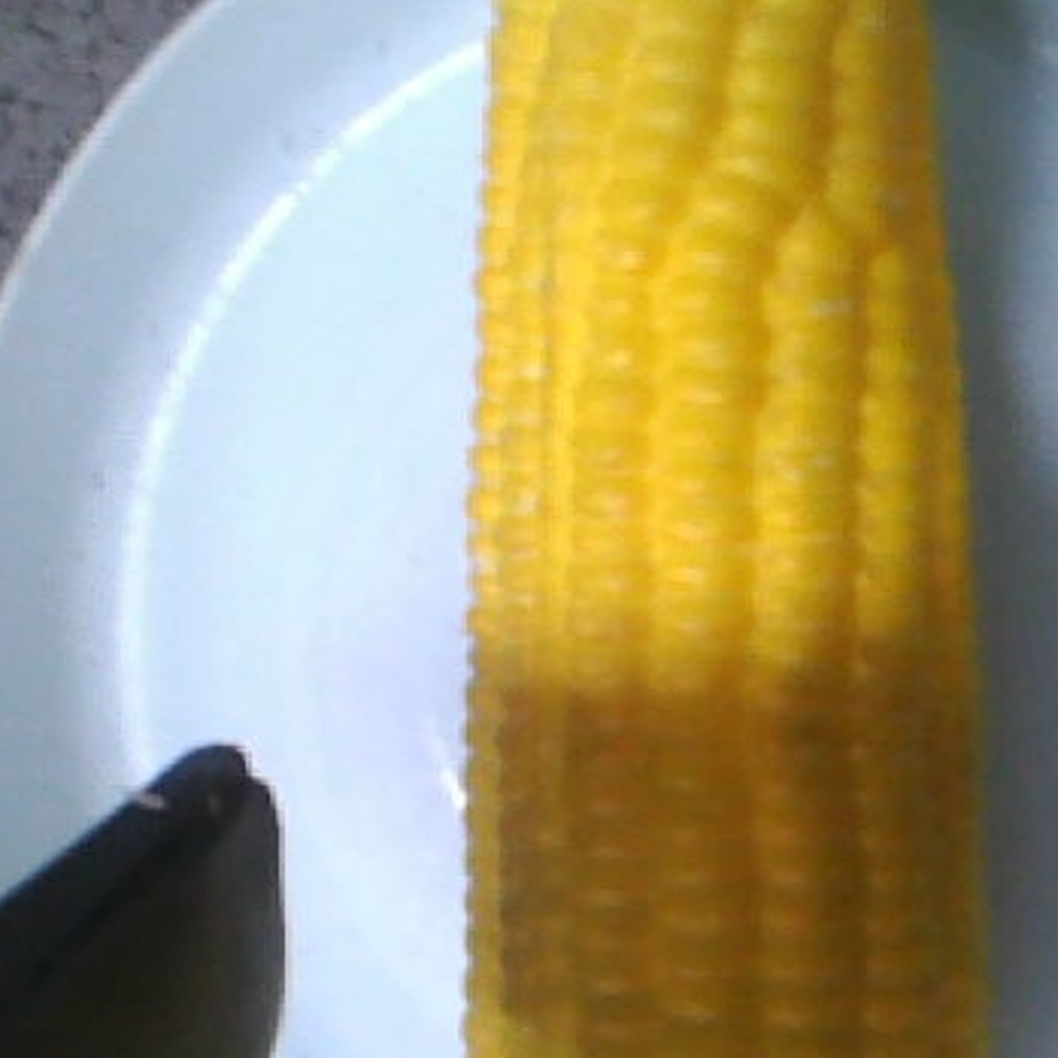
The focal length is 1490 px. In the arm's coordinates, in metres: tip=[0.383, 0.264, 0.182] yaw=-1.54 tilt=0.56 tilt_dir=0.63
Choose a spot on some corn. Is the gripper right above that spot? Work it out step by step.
Corn: pixel (729, 907)
Where the gripper would land: (759, 826)
Gap right in the image ≈ -0.002 m
Gap up in the image ≈ -0.007 m
Image right, in the arm's axes = (cos(yaw), sin(yaw)) = (cos(-1.54), sin(-1.54)) = (0.031, -1.000)
Image up, in the arm's axes = (-sin(yaw), cos(yaw)) = (1.000, 0.031)
Move = gap right * image right + gap up * image up = -0.002 * (0.031, -1.000) + (-0.007) * (1.000, 0.031) = (-0.007, 0.002) m
Goal = tip + move = (0.383, 0.264) + (-0.007, 0.002) = (0.376, 0.266) m
Distance to move = sqrt((-0.007)^2 + 0.002^2) = 0.007 m
Lined up (within 0.02 m)? 0.007 < 0.02, so yes
